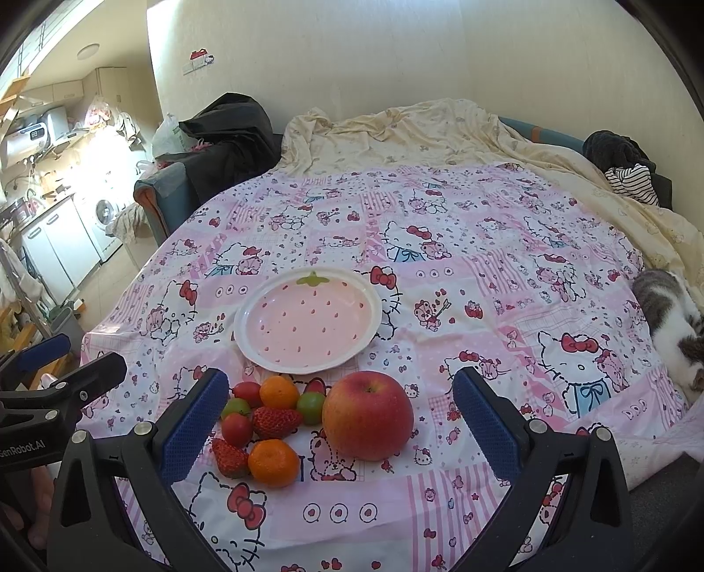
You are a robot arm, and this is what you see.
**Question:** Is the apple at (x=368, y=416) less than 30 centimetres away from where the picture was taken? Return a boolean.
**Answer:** True

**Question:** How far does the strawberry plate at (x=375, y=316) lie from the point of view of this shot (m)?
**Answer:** Close to 0.348 metres.

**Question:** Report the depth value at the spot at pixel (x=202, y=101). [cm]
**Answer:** The spot at pixel (x=202, y=101) sits about 122.9 centimetres away.

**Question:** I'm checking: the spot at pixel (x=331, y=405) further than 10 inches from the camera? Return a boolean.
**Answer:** False

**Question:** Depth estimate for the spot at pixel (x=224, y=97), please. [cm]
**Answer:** 112.6 centimetres or so.

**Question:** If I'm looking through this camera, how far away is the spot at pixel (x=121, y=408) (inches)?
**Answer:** That's 9.4 inches.

